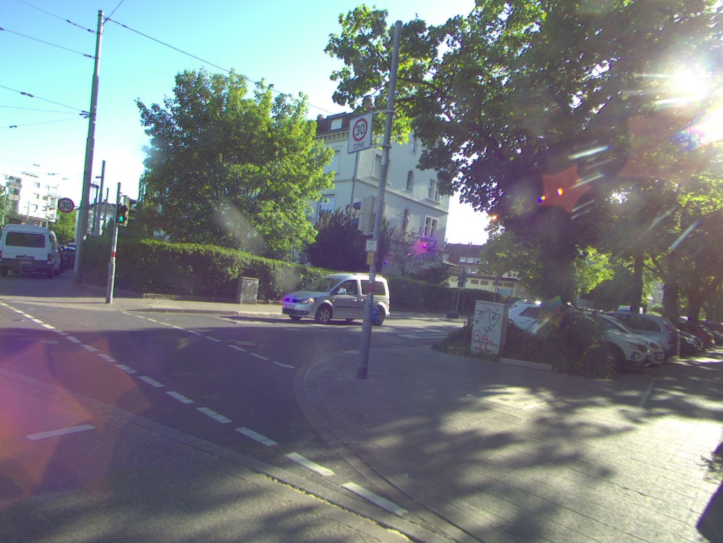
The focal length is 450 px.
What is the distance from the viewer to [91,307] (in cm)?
1228

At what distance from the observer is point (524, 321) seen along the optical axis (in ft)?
45.7

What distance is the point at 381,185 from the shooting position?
23.9 feet

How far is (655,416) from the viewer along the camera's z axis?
7157 millimetres

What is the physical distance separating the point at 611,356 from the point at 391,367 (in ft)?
23.2

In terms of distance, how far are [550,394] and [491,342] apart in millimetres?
3352

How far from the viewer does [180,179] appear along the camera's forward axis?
19444 millimetres

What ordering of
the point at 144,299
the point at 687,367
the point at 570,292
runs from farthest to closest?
the point at 687,367, the point at 144,299, the point at 570,292

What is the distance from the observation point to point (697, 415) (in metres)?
7.72

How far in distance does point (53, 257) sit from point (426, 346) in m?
16.8

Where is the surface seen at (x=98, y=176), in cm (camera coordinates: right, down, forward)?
(-2002, -693, 3312)

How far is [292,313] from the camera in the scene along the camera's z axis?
15.2 metres

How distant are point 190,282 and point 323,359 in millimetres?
9530

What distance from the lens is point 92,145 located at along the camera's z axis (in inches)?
694

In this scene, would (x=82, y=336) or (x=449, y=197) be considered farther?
(x=449, y=197)

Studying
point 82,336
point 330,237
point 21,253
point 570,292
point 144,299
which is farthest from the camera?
point 330,237

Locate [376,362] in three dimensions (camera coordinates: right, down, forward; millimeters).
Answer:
(292, 1824, 9244)

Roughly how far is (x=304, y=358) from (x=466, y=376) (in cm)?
319

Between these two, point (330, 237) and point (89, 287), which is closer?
point (89, 287)

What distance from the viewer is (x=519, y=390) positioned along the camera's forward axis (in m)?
7.82

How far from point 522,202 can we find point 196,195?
14455 millimetres

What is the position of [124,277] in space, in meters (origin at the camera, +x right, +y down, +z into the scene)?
(-8.26, 0.19, 15.11)

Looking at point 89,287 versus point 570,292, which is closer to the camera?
point 570,292
